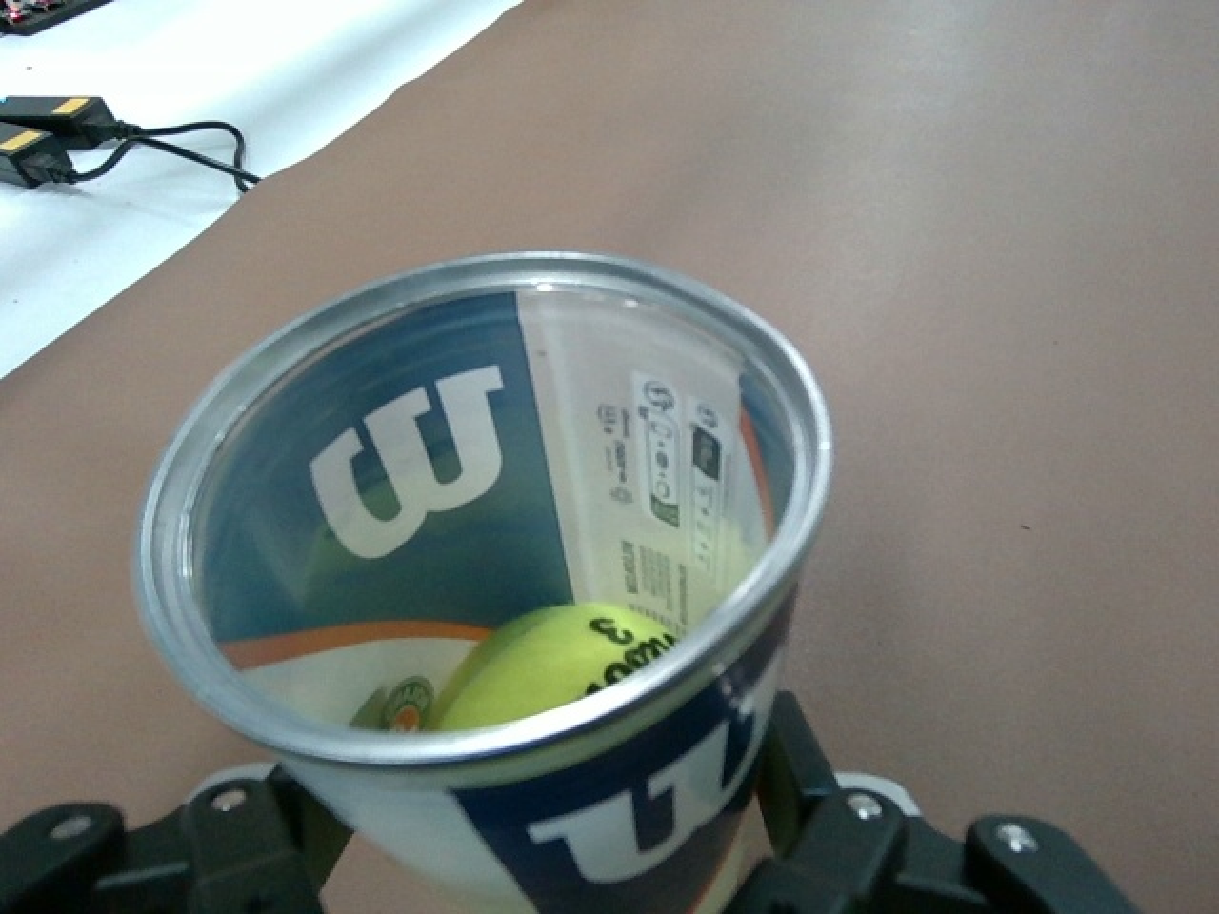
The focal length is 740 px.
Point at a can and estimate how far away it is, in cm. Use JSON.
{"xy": [484, 438], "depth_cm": 15.9}
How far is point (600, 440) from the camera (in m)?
0.16
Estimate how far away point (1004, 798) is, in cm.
24.5
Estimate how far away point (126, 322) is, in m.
0.47
